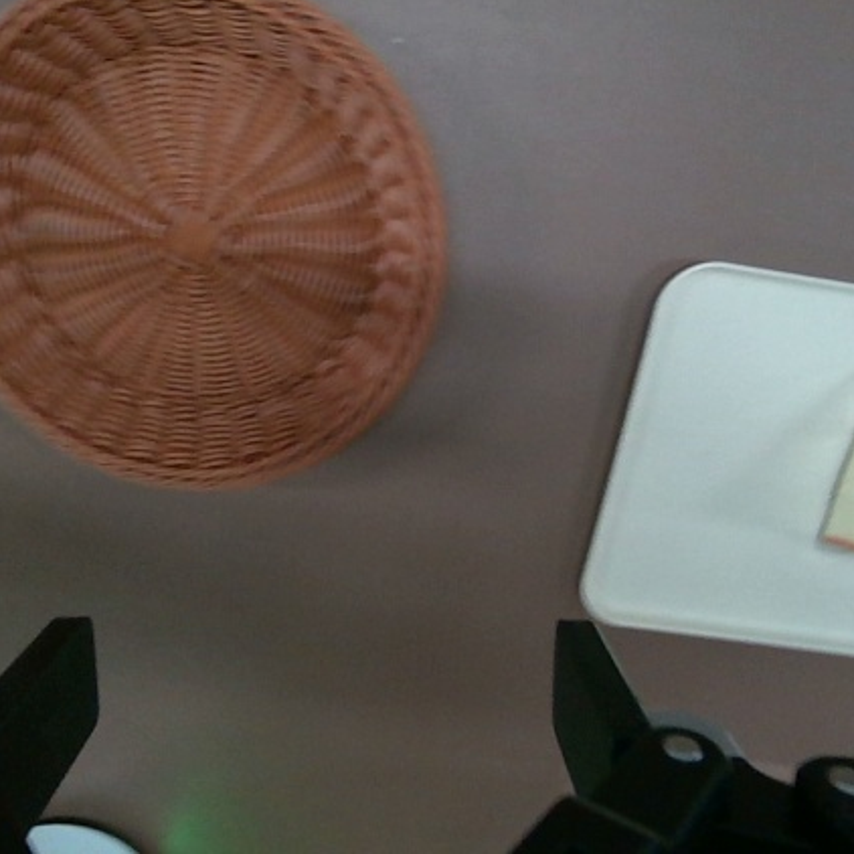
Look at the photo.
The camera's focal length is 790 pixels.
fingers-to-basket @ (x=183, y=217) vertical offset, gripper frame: up 96 mm
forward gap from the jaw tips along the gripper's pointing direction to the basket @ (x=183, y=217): 327 mm
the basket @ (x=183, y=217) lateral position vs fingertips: left 110 mm
